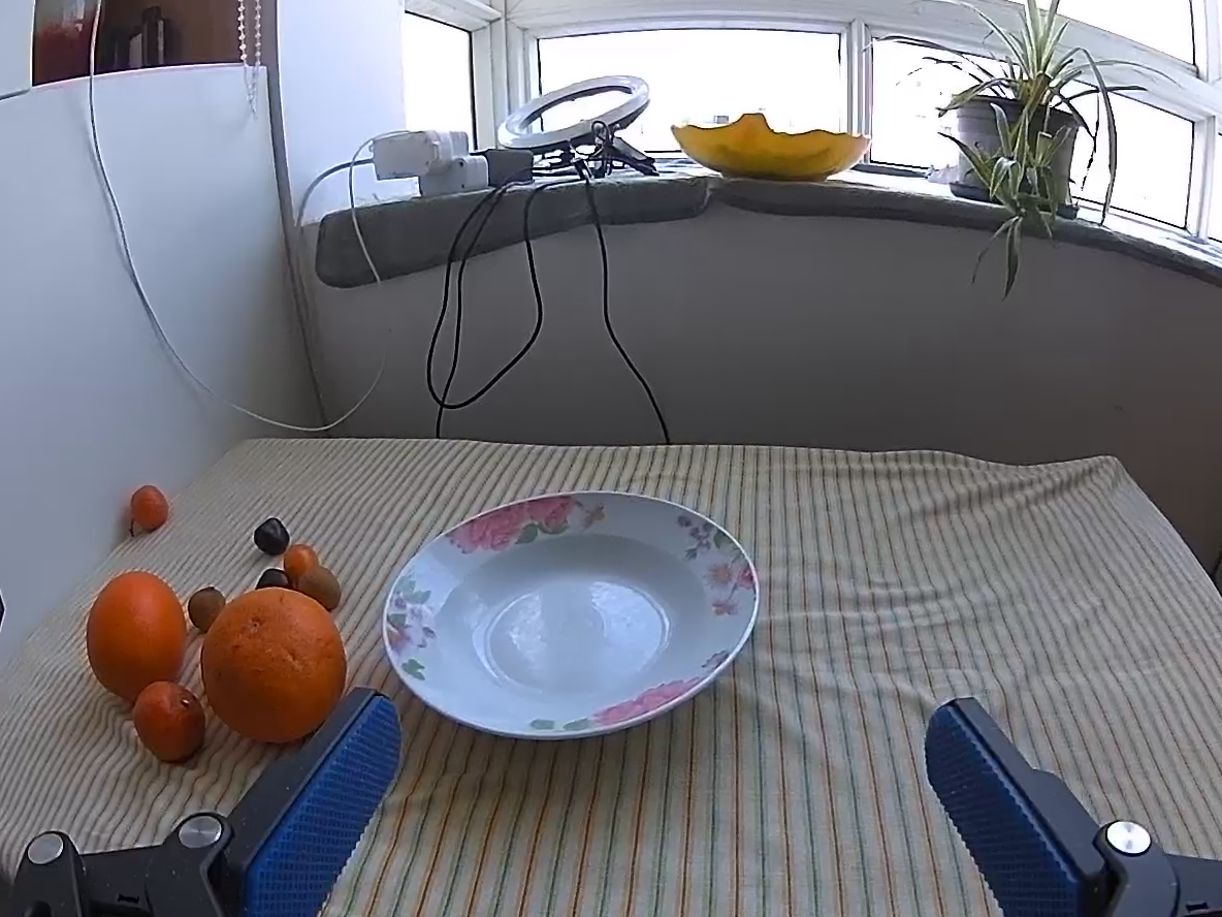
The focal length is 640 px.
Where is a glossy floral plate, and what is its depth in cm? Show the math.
Location: (714, 590)
Edge pixels: (383, 635), (758, 596)
Span in the image = √((758 − 383)² + (635 − 596)²) = 377 px
Physical span ≈ 17.4 cm
Distance from the camera = focal length × physical span ÷ span in the image = 640 × 17.4 ÷ 377 = 29.5 cm
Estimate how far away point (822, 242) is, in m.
0.519
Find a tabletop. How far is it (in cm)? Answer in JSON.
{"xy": [859, 848], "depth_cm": 20.6}
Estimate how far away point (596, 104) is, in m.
0.902
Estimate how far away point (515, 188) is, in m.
0.539
